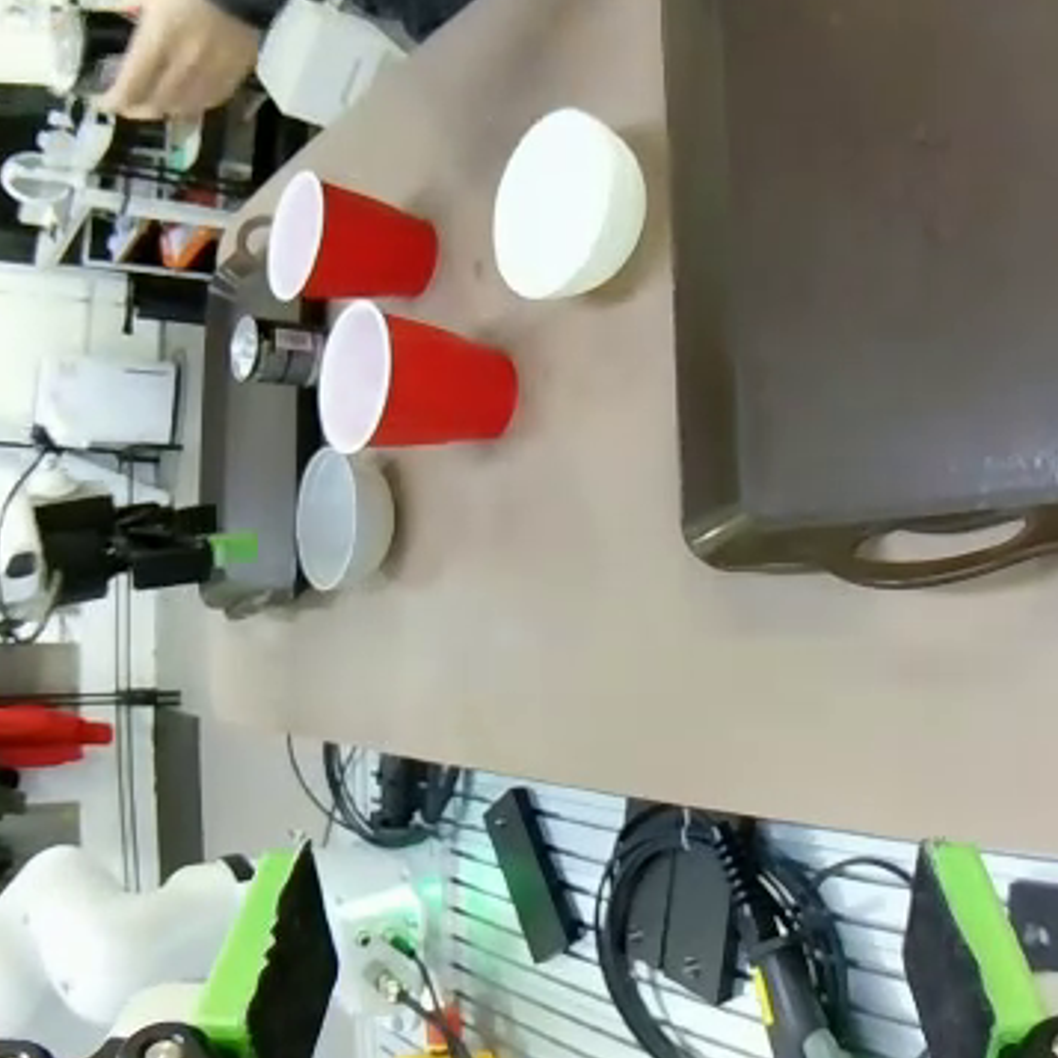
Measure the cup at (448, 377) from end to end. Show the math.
Real size ≈ 13.1 cm
Edge pixels: (321, 377), (517, 377)
Size in pixels = 517 - 321 = 196 px
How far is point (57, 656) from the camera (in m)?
3.826
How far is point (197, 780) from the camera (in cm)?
416.5
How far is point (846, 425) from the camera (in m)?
0.491
